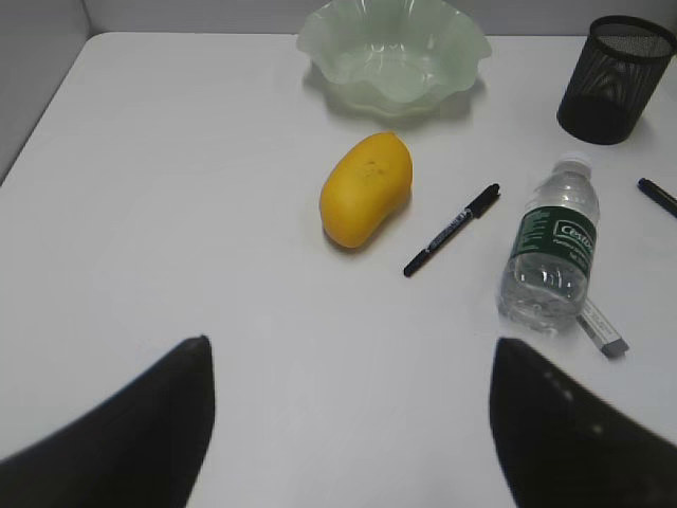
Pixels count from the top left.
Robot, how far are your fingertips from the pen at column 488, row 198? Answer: 15.6 inches
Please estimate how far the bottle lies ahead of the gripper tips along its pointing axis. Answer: 9.6 inches
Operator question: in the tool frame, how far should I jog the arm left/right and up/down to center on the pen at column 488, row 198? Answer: Right 5.3 inches, down 2.6 inches
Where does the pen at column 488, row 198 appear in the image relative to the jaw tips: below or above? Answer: Above
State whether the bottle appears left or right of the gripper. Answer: Right
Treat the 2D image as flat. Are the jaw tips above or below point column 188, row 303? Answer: Below
